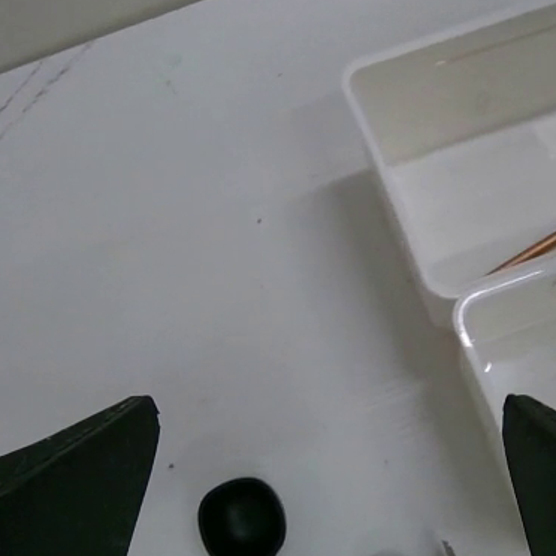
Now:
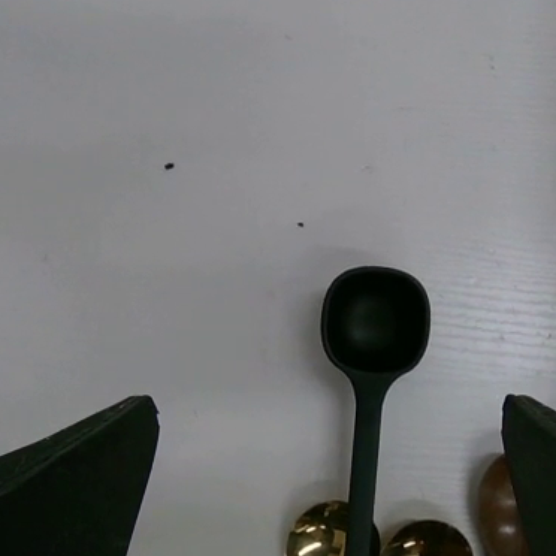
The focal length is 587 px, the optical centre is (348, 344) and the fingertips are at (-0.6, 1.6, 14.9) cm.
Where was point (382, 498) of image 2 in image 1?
out of view
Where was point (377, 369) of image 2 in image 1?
out of view
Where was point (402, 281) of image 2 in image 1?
[250, 484]
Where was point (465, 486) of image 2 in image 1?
out of view
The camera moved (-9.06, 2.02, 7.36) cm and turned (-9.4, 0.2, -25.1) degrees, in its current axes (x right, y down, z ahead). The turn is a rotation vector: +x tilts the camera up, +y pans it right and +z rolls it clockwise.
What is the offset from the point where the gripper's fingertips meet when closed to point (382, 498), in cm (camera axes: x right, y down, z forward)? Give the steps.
Match in image 1: out of view, so can't triangulate
Depth by eye: about 25.8 cm
Right of the camera = (x - centre x) * depth / focal length = (382 - 348) * 25.8 / 587 = 1.5 cm
Down from the camera = (y - centre y) * depth / focal length = (498 - 344) * 25.8 / 587 = 6.8 cm
From the fingertips = (right, down, depth) - fingertips = (1.5, 6.8, 25.8) - (-0.6, 1.6, 14.9) = (2.1, 5.2, 10.9) cm
Would closing now pinch that exact spot? no
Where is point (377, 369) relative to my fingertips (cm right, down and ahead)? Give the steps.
Match in image 1: out of view, so can't triangulate
Depth by eye: about 24.0 cm
Right of the camera = (x - centre x) * depth / focal length = (377 - 348) * 24.0 / 587 = 1.2 cm
Down from the camera = (y - centre y) * depth / focal length = (369 - 344) * 24.0 / 587 = 1.0 cm
From the fingertips = (right, down, depth) - fingertips = (1.2, 1.0, 24.0) - (-0.6, 1.6, 14.9) = (1.8, -0.6, 9.1) cm
Would closing now pinch that exact spot? no
